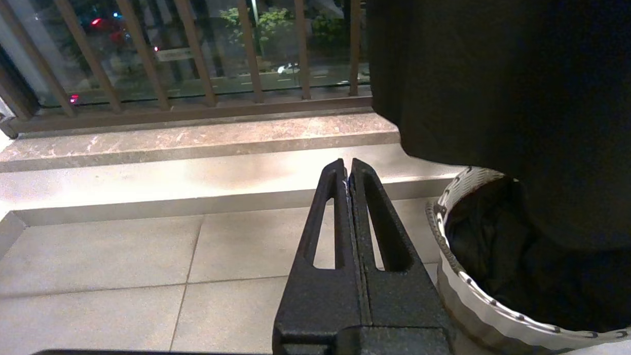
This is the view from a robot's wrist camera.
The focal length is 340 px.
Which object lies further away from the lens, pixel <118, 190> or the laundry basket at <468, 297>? That's pixel <118, 190>.
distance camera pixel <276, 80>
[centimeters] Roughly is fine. Somewhere near 90 centimeters.
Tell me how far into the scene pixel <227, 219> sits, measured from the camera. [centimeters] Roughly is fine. I'd say 103 centimeters.
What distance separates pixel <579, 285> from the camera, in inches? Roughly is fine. Approximately 20 inches.
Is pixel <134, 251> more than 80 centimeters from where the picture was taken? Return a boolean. true
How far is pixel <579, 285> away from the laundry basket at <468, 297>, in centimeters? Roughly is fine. I get 16 centimeters.
